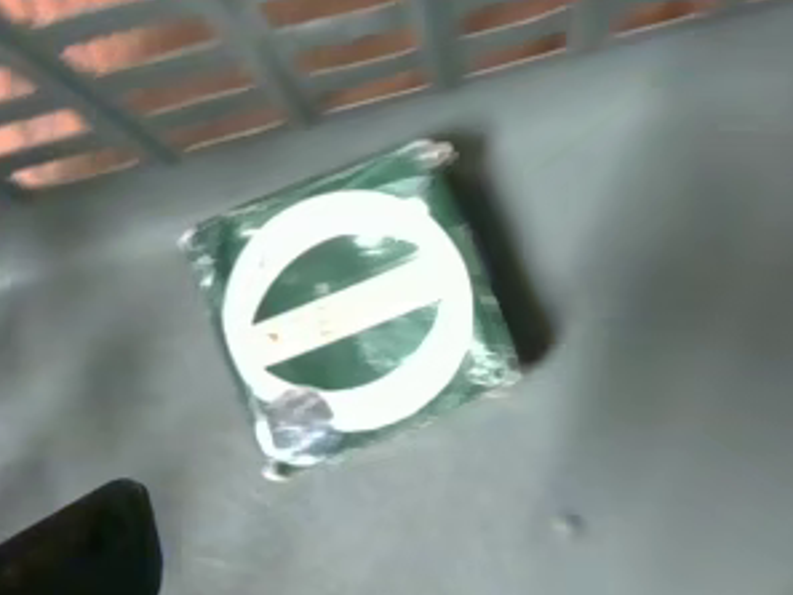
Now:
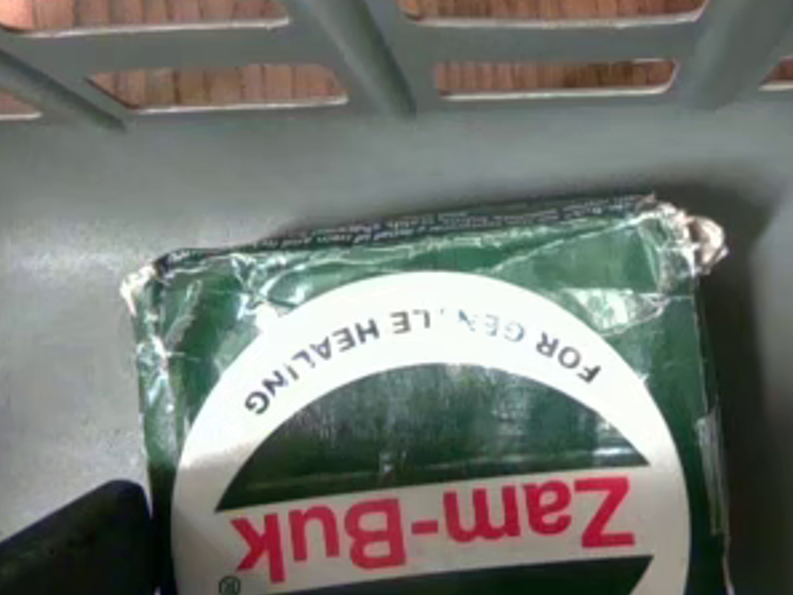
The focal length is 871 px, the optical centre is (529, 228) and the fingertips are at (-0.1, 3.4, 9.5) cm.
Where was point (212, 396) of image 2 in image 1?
[234, 275]
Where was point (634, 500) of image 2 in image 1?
[436, 269]
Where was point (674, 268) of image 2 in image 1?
[428, 163]
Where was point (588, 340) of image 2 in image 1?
[398, 204]
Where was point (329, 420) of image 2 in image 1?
[292, 274]
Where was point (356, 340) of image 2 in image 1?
[295, 233]
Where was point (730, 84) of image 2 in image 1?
[448, 77]
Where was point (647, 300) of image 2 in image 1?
[419, 180]
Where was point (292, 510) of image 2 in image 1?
[285, 318]
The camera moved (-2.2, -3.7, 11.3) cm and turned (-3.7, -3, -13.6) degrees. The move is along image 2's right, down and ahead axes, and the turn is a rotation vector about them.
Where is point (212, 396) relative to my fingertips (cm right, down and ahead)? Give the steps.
Match in image 1: (234, 275)
Lens distortion: small
With the camera's turn undone = (234, 275) rotated by (3.7, 3, 13.6) degrees = (287, 155)
Parallax in y = 155 - 396 = -241 px
Pixels from centre = 155 - 228 = -73 px
Depth = (focal length · move down - pixels from centre · move ahead) / parallax = (871 · (-3.7) - (-73) · 11.3) / (-241) = (-3222.7 - (-824.9)) / (-241) = -2397.8 / (-241) = 9.9 cm
Right of the camera = (x - centre x) · depth / focal length = (212 - 529) · 9.9 / 871 = -3.6 cm
Down from the camera = (y - centre y) · depth / focal length = (396 - 228) · 9.9 / 871 = 1.9 cm
From the fingertips = (right, down, depth) - fingertips = (-3.6, 1.9, 9.9) - (-0.1, 3.4, 9.5) = (-3.5, -1.5, 0.4) cm
Would the fingertips close on that exact spot? maybe
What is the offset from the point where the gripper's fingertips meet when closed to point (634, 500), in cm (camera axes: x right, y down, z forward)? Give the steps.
Match in image 1: (436, 269)
Lens distortion: small
With the camera's turn undone = (436, 269) rotated by (3.7, 3, 13.6) degrees = (481, 196)
Parallax in y = 196 - 500 = -304 px
Pixels from centre = 196 - 228 = -32 px
Depth = (focal length · move down - pixels from centre · move ahead) / parallax = (871 · (-3.7) - (-32) · 11.3) / (-304) = (-3222.7 - (-361.6)) / (-304) = -2861.1 / (-304) = 9.4 cm
Right of the camera = (x - centre x) · depth / focal length = (634 - 529) · 9.4 / 871 = 1.1 cm
Down from the camera = (y - centre y) · depth / focal length = (500 - 228) · 9.4 / 871 = 2.9 cm
From the fingertips = (right, down, depth) - fingertips = (1.1, 2.9, 9.4) - (-0.1, 3.4, 9.5) = (1.2, -0.5, -0.1) cm
Would the fingertips close on that exact spot? yes
